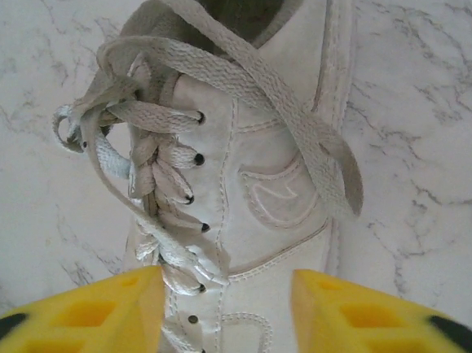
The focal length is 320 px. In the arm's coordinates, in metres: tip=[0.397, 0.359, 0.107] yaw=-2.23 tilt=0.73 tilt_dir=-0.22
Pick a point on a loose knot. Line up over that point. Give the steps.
Loose knot: at (100, 105)
Going straight down, the gripper lands at: (257, 272)
Offset right in the image ≈ -0.030 m
Offset up in the image ≈ 0.050 m
Image right, in the arm's axes = (cos(yaw), sin(yaw)) = (cos(-2.23), sin(-2.23)) = (-0.612, -0.790)
Image up, in the arm's axes = (-sin(yaw), cos(yaw)) = (0.790, -0.612)
Move = offset right * image right + offset up * image up = -0.030 * (-0.612, -0.790) + 0.050 * (0.790, -0.612) = (0.058, -0.007) m
New position = tip + move = (0.397, 0.359) + (0.058, -0.007) = (0.455, 0.352) m
Distance to move = sqrt(0.058^2 + (-0.007)^2) = 0.058 m
Lined up already (within 0.02 m)? 0.058 >= 0.02, so no
